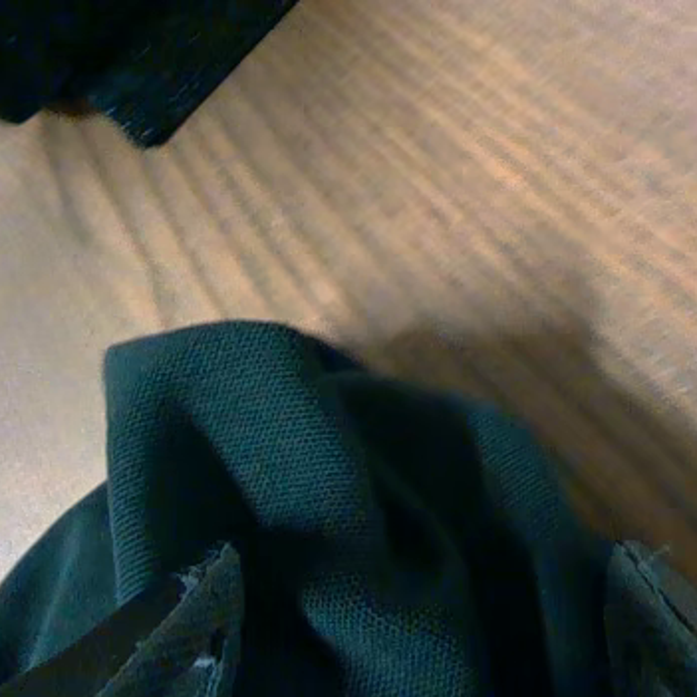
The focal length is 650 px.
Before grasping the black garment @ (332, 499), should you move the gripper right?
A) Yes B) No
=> B)
